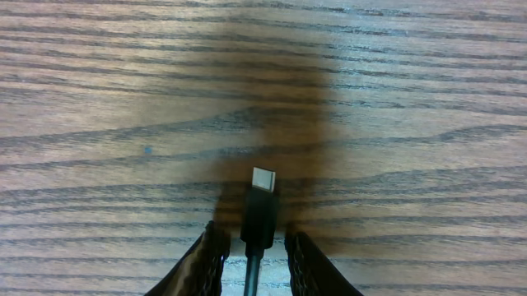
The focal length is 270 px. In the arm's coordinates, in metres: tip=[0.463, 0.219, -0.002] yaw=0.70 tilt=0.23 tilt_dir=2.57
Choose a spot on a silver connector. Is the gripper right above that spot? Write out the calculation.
Silver connector: at (262, 175)
Going straight down, the gripper lands at: (260, 245)
Gap right in the image ≈ 0.001 m
Gap up in the image ≈ 0.026 m
Image right, in the arm's axes = (cos(yaw), sin(yaw)) = (cos(0.70), sin(0.70)) = (0.765, 0.644)
Image up, in the arm's axes = (-sin(yaw), cos(yaw)) = (-0.644, 0.765)
Move = gap right · image right + gap up · image up = 0.001 · (0.765, 0.644) + 0.026 · (-0.644, 0.765) = (-0.016, 0.021) m
New position = tip + move = (0.463, 0.219) + (-0.016, 0.021) = (0.447, 0.240) m
Length of the move = √((-0.016)² + 0.021²) = 0.026 m
Lined up (within 0.02 m)? 0.026 ≥ 0.02, so no
